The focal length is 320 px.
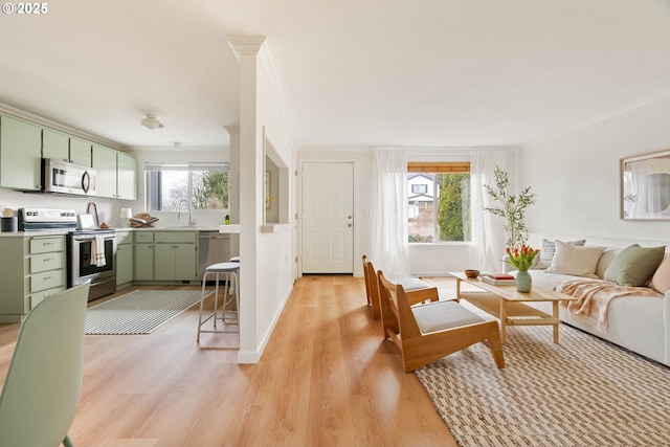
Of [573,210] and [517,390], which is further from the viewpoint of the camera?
[573,210]

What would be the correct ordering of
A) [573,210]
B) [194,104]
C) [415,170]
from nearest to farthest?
[194,104] < [573,210] < [415,170]

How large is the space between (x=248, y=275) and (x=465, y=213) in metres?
4.82

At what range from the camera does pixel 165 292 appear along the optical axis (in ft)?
14.8

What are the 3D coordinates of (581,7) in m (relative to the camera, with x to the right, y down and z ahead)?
(1.52, -1.33, 1.97)

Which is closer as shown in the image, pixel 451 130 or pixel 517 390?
pixel 517 390

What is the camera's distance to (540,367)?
2199 millimetres

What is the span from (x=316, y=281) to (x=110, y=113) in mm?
3661

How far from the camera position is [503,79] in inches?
117

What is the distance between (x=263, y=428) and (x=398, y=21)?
2521 mm

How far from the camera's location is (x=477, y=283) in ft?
10.5

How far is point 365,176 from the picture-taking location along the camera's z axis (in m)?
5.83

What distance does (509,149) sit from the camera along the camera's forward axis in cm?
578

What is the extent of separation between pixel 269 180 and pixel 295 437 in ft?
13.2

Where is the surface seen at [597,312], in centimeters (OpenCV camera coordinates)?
(222, 75, 270)

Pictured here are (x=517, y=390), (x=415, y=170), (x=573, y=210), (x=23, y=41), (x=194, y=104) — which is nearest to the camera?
(x=517, y=390)

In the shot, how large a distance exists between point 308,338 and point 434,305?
3.66 ft

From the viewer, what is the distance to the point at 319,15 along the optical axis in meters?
2.03

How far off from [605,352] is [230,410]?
9.07 feet

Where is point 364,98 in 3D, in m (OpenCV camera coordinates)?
(0.32, -1.35, 3.47)

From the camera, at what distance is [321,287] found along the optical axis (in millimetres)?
4879

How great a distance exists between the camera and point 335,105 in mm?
3662

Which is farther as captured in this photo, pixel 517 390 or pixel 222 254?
pixel 222 254
